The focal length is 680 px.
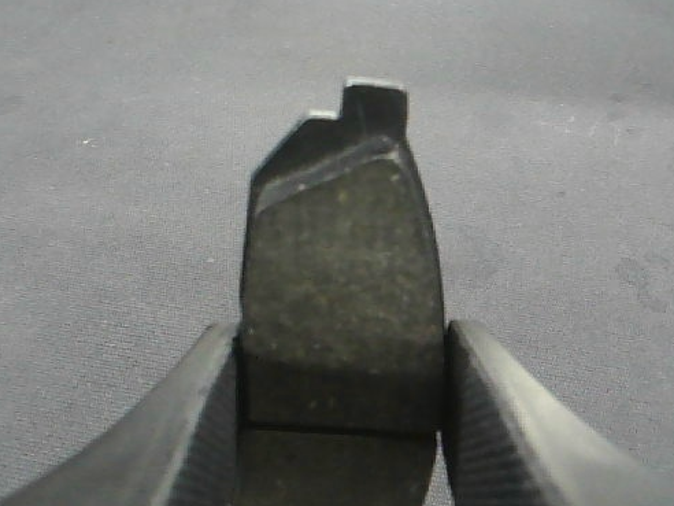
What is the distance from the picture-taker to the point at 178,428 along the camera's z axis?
85 millimetres

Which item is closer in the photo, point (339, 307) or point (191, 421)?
point (191, 421)

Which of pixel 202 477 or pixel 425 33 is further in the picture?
pixel 425 33

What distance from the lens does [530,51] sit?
64.7 centimetres

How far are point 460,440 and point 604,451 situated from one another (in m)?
0.03

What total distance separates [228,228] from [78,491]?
406mm

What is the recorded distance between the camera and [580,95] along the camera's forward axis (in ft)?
1.93

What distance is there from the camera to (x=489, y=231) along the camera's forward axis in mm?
468

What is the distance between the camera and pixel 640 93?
590 millimetres

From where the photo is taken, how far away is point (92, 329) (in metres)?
0.41

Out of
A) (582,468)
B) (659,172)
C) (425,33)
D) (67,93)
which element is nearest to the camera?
(582,468)

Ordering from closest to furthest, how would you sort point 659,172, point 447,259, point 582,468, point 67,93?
1. point 582,468
2. point 447,259
3. point 659,172
4. point 67,93

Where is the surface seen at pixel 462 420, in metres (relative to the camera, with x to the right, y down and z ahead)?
(0.019, 0.026, 0.107)

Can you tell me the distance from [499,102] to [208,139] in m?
0.25

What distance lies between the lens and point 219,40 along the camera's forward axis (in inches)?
26.35

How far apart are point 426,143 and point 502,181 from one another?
72mm

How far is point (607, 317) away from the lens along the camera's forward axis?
0.41 metres

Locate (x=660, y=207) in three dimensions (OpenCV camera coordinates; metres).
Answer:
(0.231, -0.032, 0.482)

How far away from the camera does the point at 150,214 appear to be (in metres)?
0.48

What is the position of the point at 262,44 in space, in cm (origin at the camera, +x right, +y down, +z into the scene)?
(-7.5, -20.8, 66.4)

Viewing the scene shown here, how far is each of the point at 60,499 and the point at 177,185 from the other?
1.488ft

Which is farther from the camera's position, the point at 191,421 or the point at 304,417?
the point at 304,417
